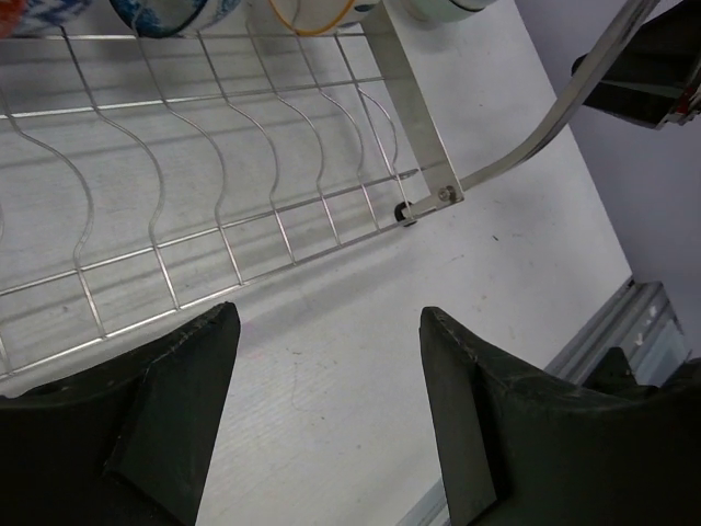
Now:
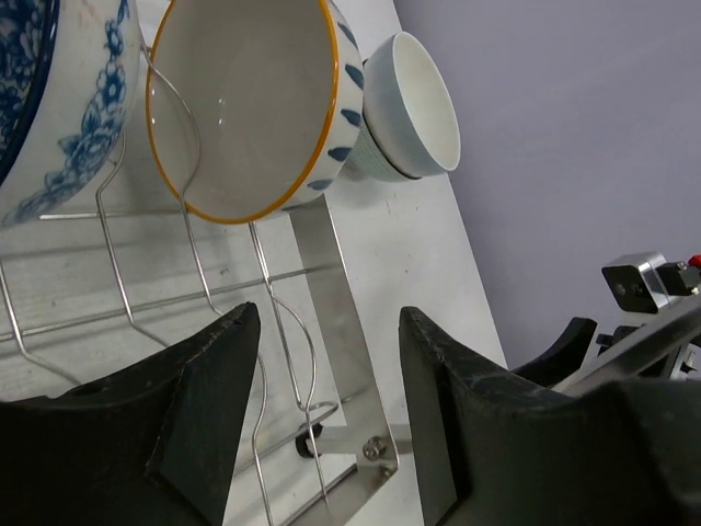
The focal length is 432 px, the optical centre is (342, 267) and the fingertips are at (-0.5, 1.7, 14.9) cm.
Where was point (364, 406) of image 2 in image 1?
[438, 170]
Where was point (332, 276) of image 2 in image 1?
[405, 84]
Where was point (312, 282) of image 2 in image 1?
[390, 86]
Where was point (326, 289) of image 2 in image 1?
[401, 93]
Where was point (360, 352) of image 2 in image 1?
[433, 139]
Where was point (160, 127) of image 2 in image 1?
out of view
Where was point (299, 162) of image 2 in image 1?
out of view
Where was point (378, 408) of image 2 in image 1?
[448, 169]
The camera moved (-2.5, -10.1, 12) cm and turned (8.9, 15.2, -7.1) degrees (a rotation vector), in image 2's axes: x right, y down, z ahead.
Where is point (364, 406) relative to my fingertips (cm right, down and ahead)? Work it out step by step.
Match in image 1: (438, 170)
Lens distortion: small
Without the rotation = (438, 170) rotated by (-8.9, -15.2, 7.1) degrees = (328, 245)
Shift in y = 245 - 406 = -161 px
Pixels from centre = 245 - 267 = -22 px
Depth = (focal length · move down - pixels from centre · move ahead) / shift = (432 · (-10.1) - (-22) · 12) / (-161) = (-4363.2 - (-264)) / (-161) = -4099.2 / (-161) = 25.5 cm
Right of the camera = (x - centre x) · depth / focal length = (364 - 342) · 25.5 / 432 = 1.3 cm
Down from the camera = (y - centre y) · depth / focal length = (406 - 267) · 25.5 / 432 = 8.2 cm
Offset = (right, down, depth) - fingertips = (1.3, 8.2, 25.5) - (-0.5, 1.7, 14.9) = (1.8, 6.5, 10.6) cm
Between the fingers? no
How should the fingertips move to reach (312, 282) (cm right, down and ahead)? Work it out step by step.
Match in image 1: (390, 86)
Lens distortion: small
Without the rotation = (390, 86) rotated by (-8.9, -15.2, 7.1) degrees = (292, 161)
Shift in y = 161 - 282 = -121 px
Pixels from centre = 161 - 267 = -106 px
Depth = (focal length · move down - pixels from centre · move ahead) / shift = (432 · (-10.1) - (-106) · 12) / (-121) = (-4363.2 - (-1272)) / (-121) = -3091.2 / (-121) = 25.5 cm
Right of the camera = (x - centre x) · depth / focal length = (312 - 342) · 25.5 / 432 = -1.8 cm
Down from the camera = (y - centre y) · depth / focal length = (282 - 267) · 25.5 / 432 = 0.9 cm
Offset = (right, down, depth) - fingertips = (-1.8, 0.9, 25.5) - (-0.5, 1.7, 14.9) = (-1.3, -0.8, 10.6) cm
Between the fingers? no
